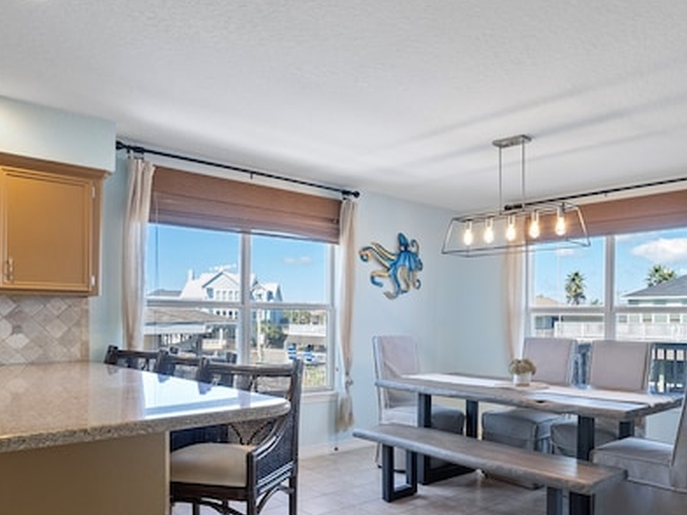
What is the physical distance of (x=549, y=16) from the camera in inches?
89.1

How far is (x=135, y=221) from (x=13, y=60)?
1.27 metres

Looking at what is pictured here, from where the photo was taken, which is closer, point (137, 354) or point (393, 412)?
point (137, 354)

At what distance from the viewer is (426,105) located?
3.25 m

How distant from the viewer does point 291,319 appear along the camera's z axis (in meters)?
4.98

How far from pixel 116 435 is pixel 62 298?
7.61 feet

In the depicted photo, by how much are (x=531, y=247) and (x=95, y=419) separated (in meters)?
4.58

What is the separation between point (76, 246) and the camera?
352 cm

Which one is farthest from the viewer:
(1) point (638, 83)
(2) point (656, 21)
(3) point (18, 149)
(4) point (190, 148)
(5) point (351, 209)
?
(5) point (351, 209)

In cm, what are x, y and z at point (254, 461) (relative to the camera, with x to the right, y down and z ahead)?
(-33, 78, 217)

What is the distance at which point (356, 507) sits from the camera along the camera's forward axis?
11.5ft

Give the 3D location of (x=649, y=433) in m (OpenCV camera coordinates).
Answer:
(2.56, 1.47, 4.46)

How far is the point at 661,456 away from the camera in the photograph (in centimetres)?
275

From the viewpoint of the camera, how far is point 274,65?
283cm

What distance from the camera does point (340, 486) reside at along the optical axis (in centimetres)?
396

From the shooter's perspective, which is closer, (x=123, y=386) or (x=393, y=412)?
(x=123, y=386)

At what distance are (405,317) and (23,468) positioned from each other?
14.1ft

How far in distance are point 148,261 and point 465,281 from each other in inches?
132

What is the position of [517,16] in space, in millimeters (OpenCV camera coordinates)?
(682, -925, 2273)

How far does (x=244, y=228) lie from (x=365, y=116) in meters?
1.59

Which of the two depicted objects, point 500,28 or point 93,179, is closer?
point 500,28

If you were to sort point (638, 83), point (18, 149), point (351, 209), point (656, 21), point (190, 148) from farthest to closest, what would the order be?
point (351, 209), point (190, 148), point (18, 149), point (638, 83), point (656, 21)

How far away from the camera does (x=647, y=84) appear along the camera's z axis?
2850 millimetres
